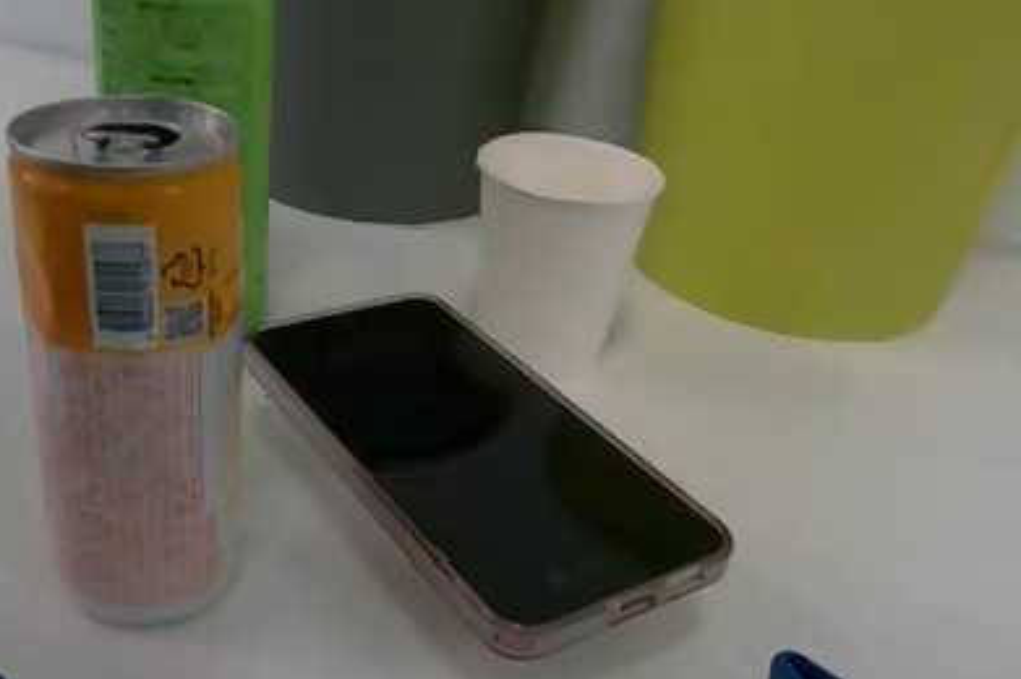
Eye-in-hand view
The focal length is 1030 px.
**Question:** The slim orange can width? In meters, please. Reply in plain English.
**Answer:** My estimate is 0.050 m.

**Question:** Actual length of the slim orange can, please. In meters, please. Reply in plain English.
**Answer:** I'd guess 0.138 m.

**Question:** What's the 3D distance the slim orange can located at column 126, row 353 to the light green bin located at column 836, row 30? In meters, please. Reply in plain English.
**Answer:** About 0.315 m, straight-line.

**Question:** Compare the dark phone with the white paper cup: which one is closer to the camera? Reply in plain English.
**Answer:** The dark phone is closer.

